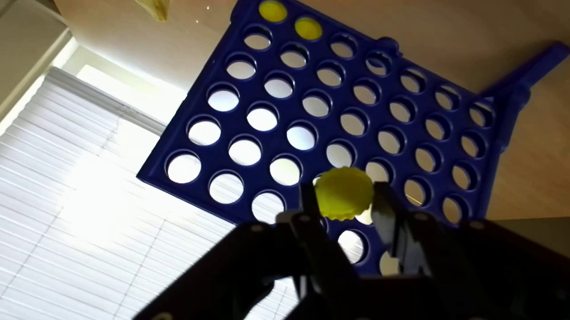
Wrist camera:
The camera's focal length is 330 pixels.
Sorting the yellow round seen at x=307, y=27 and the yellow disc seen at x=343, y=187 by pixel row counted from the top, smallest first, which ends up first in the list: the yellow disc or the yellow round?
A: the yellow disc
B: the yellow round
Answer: B
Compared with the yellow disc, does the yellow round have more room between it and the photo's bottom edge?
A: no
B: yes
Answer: B
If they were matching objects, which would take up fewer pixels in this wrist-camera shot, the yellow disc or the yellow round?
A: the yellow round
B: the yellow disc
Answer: A
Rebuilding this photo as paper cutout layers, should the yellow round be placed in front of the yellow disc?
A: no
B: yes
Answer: A
